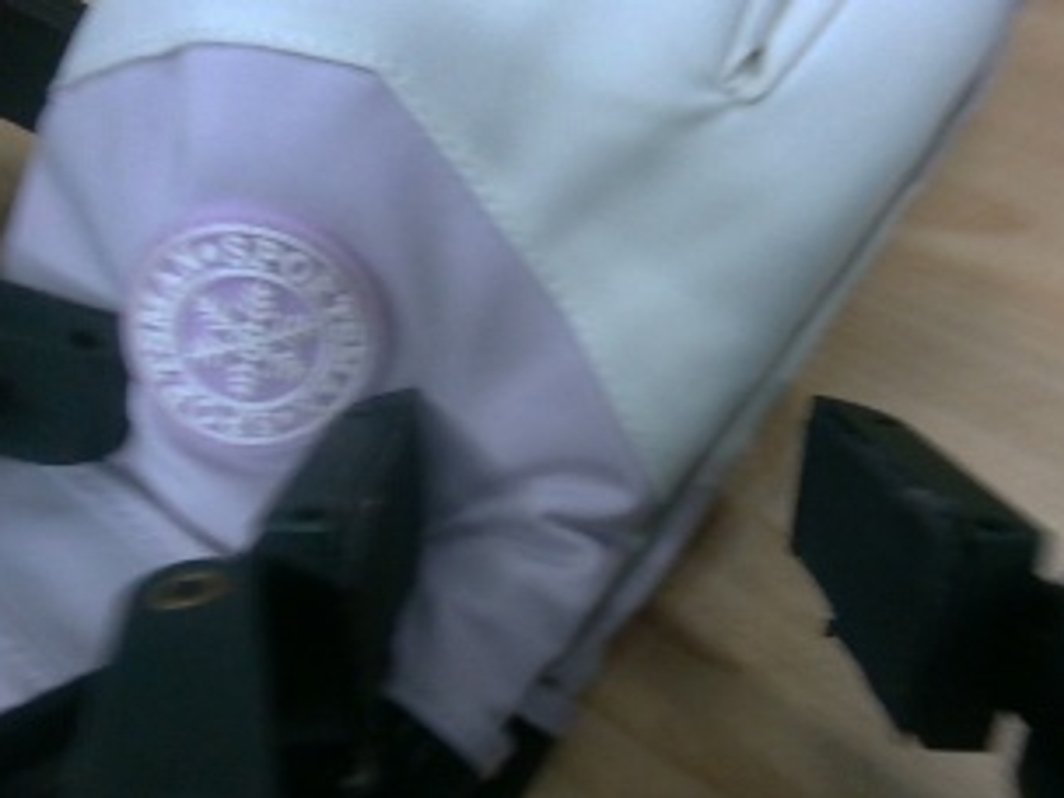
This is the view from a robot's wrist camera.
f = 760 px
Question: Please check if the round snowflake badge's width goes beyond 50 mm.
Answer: no

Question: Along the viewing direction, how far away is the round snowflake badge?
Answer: around 88 mm

